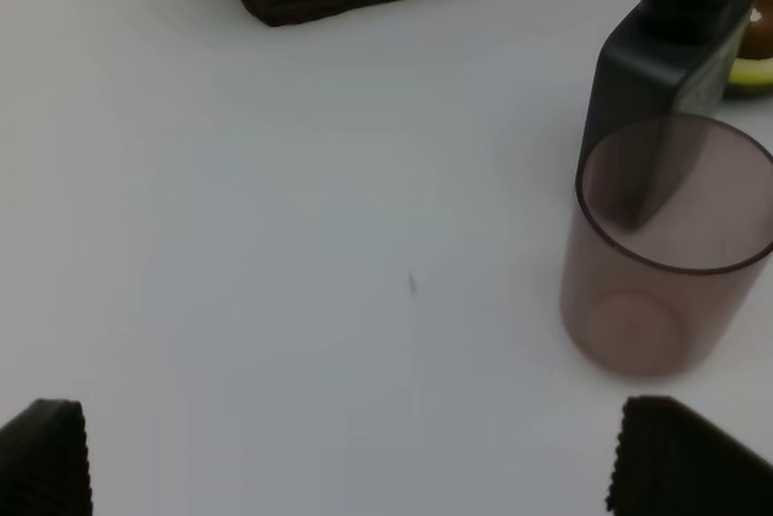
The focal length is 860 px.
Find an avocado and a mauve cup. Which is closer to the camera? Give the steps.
Avocado: pixel (752, 69), depth: about 41.9 cm
Mauve cup: pixel (670, 239), depth: about 36.3 cm
Comparison: 36.3 < 41.9
Answer: mauve cup
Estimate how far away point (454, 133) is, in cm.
44.8
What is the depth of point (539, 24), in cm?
49.1
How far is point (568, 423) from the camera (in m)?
0.35
